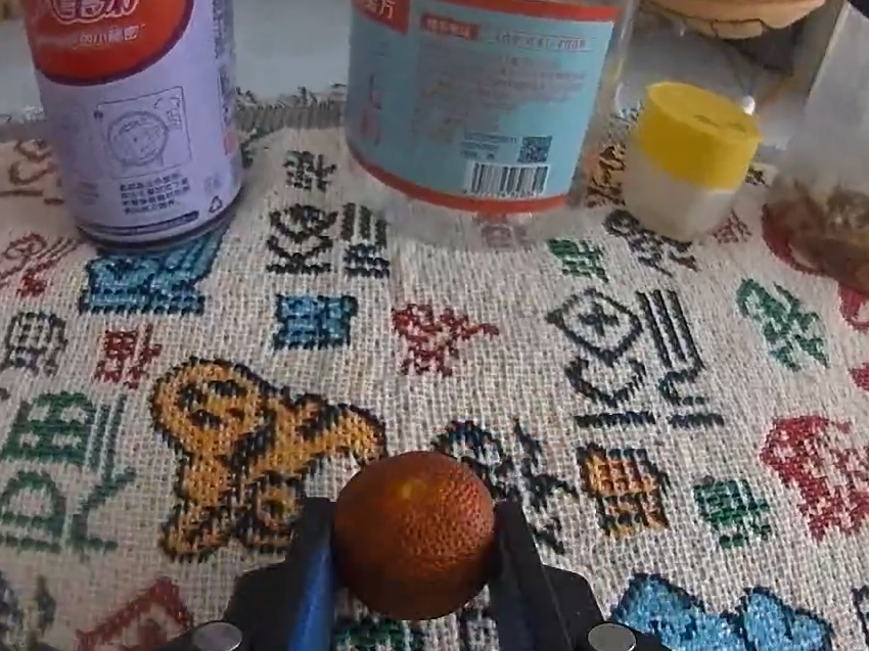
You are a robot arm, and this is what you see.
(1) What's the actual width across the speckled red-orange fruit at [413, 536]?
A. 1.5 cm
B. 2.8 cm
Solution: B
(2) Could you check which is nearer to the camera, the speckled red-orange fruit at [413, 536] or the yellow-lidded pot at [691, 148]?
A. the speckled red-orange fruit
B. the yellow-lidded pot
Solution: A
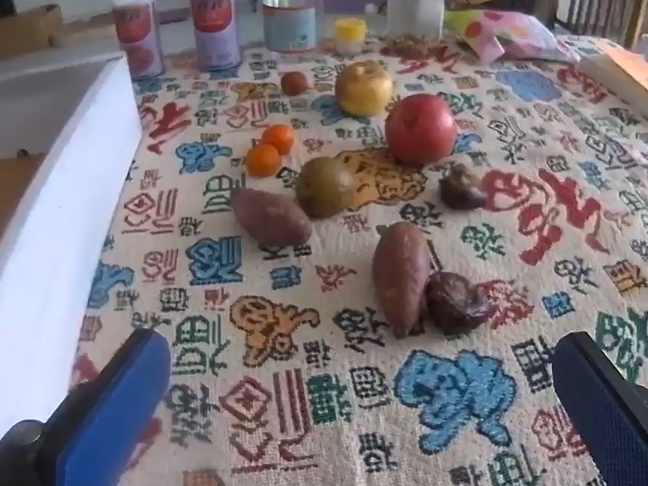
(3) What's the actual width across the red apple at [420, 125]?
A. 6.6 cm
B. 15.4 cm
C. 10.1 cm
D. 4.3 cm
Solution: A
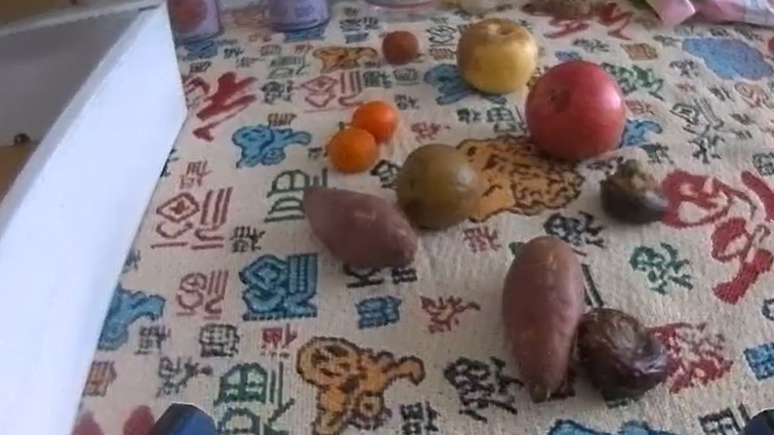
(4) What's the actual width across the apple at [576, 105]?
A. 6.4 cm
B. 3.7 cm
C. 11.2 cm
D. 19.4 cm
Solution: A
